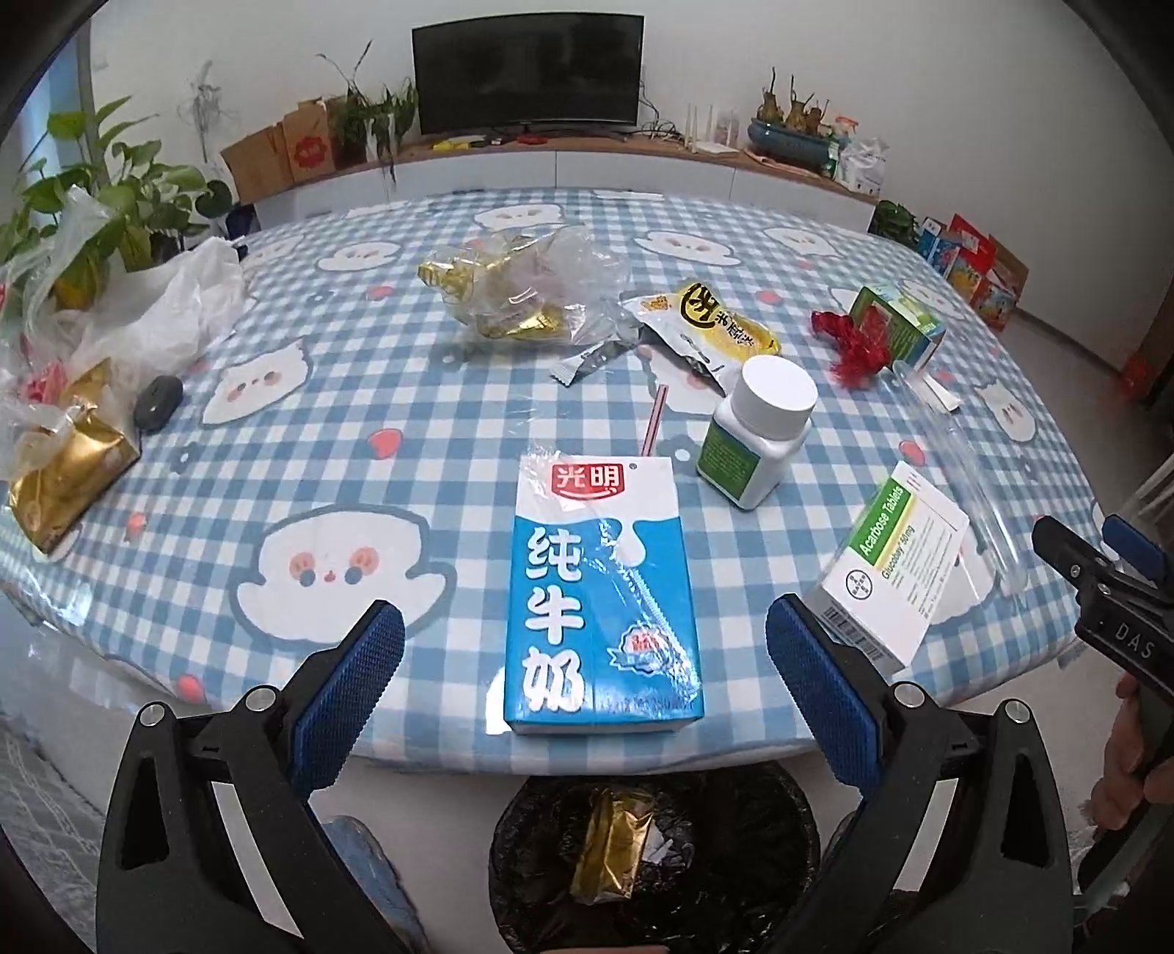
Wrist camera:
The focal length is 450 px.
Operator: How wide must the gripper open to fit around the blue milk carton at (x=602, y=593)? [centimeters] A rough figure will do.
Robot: 6cm.
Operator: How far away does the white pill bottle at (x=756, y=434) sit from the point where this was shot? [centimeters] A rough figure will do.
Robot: 19cm.
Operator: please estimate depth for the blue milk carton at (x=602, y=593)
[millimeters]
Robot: 153mm.
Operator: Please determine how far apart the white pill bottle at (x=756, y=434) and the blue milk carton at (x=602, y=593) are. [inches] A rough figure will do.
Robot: 4in.
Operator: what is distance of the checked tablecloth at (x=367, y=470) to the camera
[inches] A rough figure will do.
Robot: 9in.
